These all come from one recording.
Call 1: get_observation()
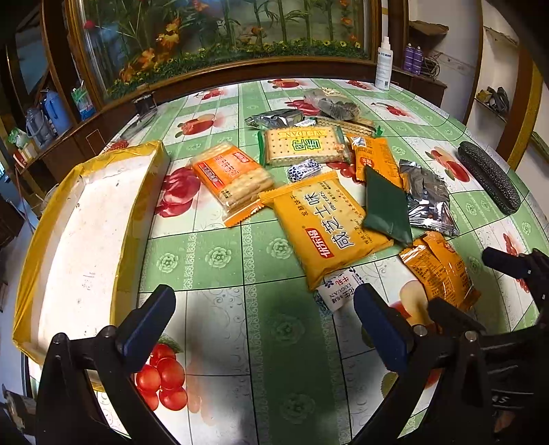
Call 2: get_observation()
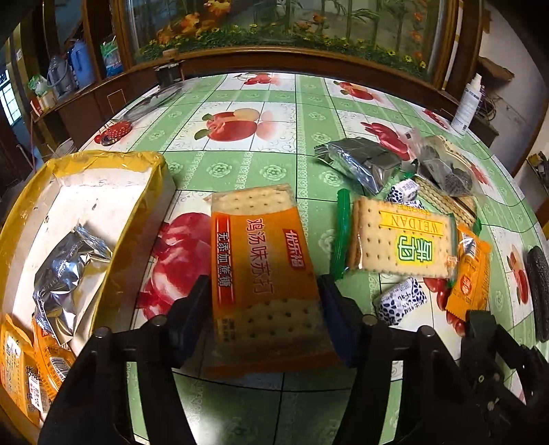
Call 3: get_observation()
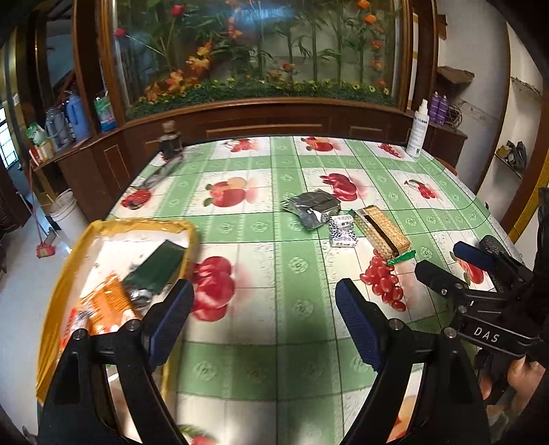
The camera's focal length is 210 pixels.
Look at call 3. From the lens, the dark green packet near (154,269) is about 22 centimetres away.
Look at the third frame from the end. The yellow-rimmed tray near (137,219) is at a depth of 17 centimetres.
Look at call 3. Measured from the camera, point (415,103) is 105 centimetres away.
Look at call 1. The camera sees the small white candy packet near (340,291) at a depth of 13 centimetres.
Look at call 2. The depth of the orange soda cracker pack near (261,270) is 11 centimetres.
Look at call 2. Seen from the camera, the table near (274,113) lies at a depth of 25 centimetres.
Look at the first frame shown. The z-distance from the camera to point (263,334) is 13 centimetres.
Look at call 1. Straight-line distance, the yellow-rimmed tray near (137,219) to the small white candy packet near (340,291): 18 centimetres.
